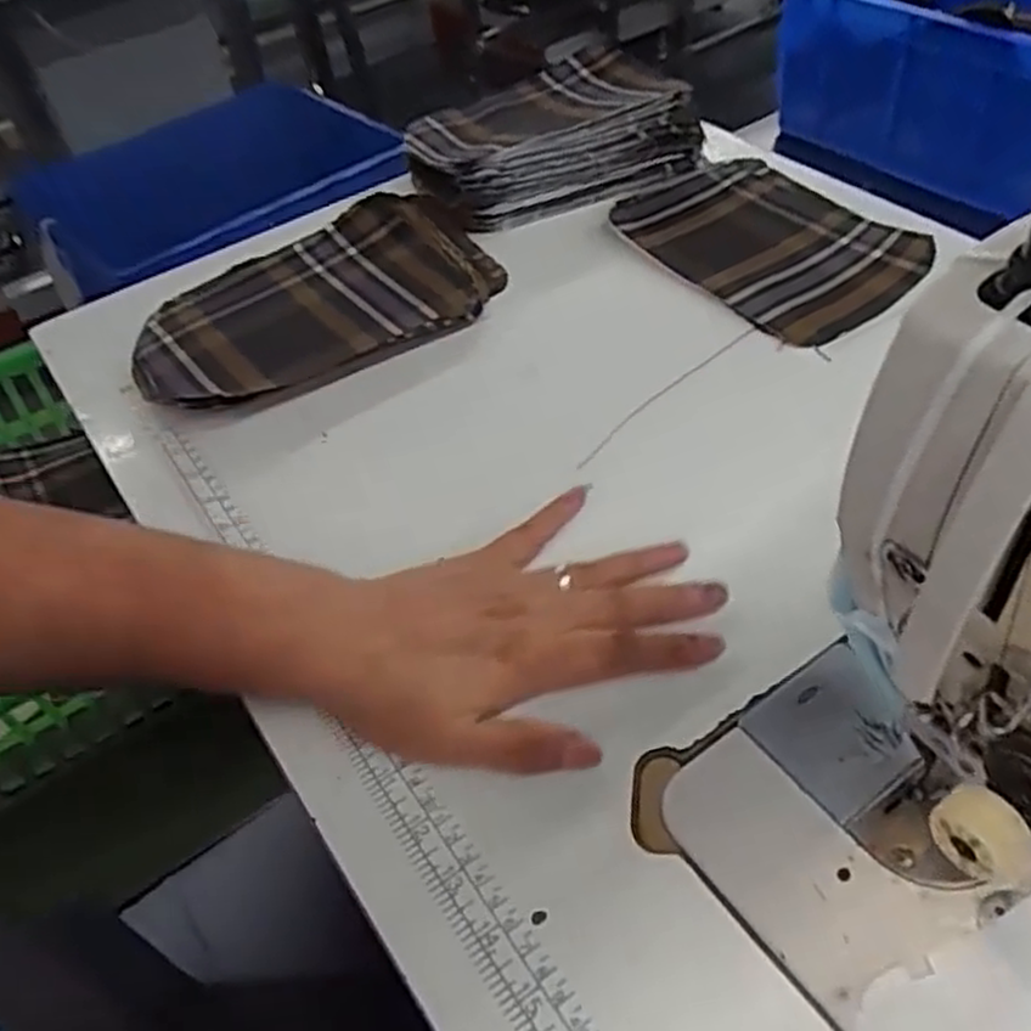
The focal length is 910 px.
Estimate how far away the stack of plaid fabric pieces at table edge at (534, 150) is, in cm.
69.1
